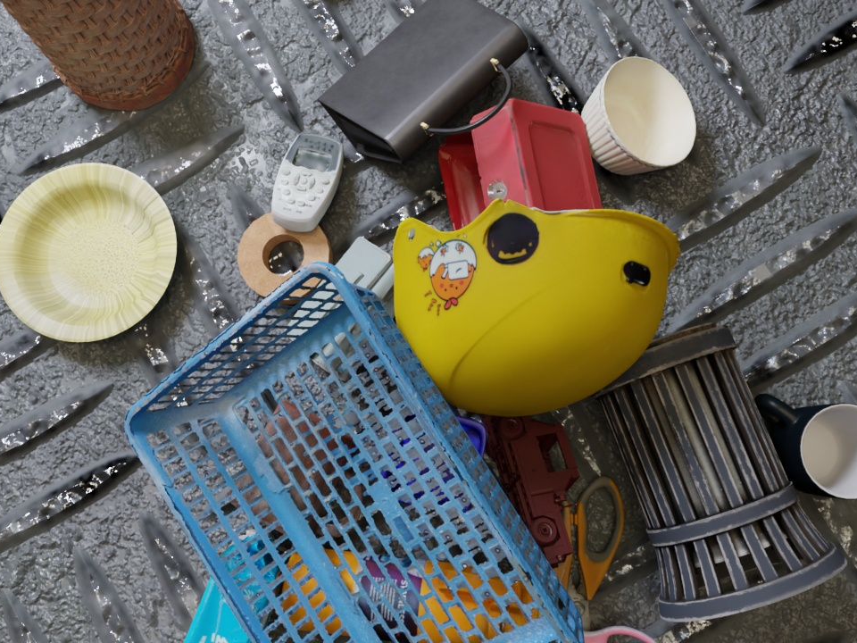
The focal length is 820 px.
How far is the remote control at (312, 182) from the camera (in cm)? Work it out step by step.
Edges: (323, 136), (290, 231)
Real span across the view ~ 10.3 cm
Span in the image = sqrt((323 - 290)**2 + (231 - 136)**2) = 101 px
Distance from the camera = focal length * real span / span in the image = 820 * 10.3 / 101 = 83.6 cm
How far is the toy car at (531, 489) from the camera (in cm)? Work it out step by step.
Edges: (487, 416), (556, 565)
Real span across the view ~ 15.5 cm
Span in the image = sqrt((556 - 487)**2 + (565 - 416)**2) = 164 px
Distance from the camera = focal length * real span / span in the image = 820 * 15.5 / 164 = 77.5 cm
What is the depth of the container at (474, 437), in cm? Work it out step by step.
Edges: (402, 442), (487, 442)
Real span across the view ~ 8.0 cm
Span in the image = 487 - 402 = 85 px
Distance from the camera = focal length * real span / span in the image = 820 * 8.0 / 85 = 77.2 cm
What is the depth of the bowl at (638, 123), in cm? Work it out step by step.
Edges: (634, 56), (634, 174)
Real span across the view ~ 11.9 cm
Span in the image = 174 - 56 = 118 px
Distance from the camera = focal length * real span / span in the image = 820 * 11.9 / 118 = 82.7 cm
